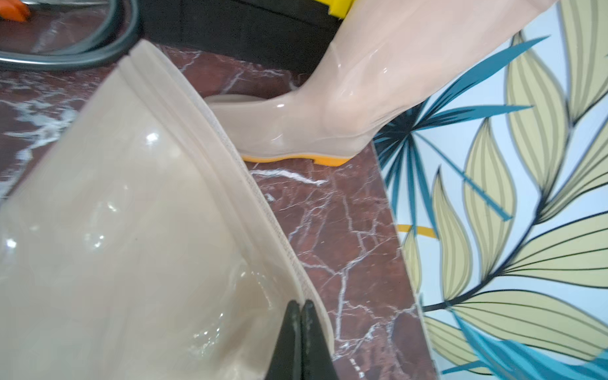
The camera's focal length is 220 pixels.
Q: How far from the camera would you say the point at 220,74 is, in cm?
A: 32.8
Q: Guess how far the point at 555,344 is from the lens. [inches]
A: 11.3
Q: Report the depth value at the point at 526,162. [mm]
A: 290
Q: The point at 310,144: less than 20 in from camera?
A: yes
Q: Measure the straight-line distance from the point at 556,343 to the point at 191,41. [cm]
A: 59.7
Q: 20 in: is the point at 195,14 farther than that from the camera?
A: no
